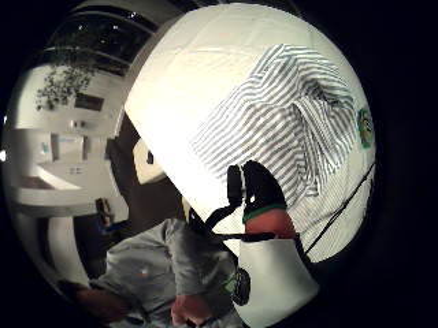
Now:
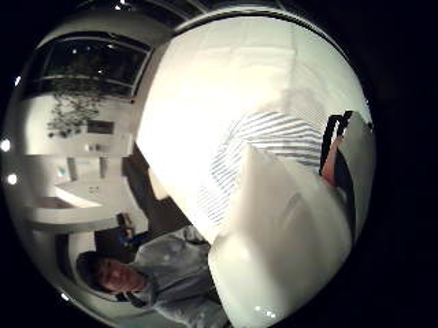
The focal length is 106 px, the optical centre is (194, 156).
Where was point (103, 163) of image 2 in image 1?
[87, 143]
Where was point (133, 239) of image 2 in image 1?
[112, 228]
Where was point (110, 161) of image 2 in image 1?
[94, 142]
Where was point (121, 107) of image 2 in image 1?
[113, 82]
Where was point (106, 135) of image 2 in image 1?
[93, 112]
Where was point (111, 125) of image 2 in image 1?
[100, 101]
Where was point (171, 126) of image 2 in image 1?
[176, 74]
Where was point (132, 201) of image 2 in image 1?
[112, 186]
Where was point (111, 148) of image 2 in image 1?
[97, 126]
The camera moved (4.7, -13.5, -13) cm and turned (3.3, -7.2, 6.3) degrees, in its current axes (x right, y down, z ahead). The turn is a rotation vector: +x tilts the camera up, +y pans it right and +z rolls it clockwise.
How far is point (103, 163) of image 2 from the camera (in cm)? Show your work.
Match in image 1: (87, 143)
Lens distortion: too large to triangulate
Estimated depth ≈ 246.4 cm
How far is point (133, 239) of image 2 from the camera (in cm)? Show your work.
Match in image 1: (112, 228)
Lens distortion: too large to triangulate
Estimated depth ≈ 209.3 cm
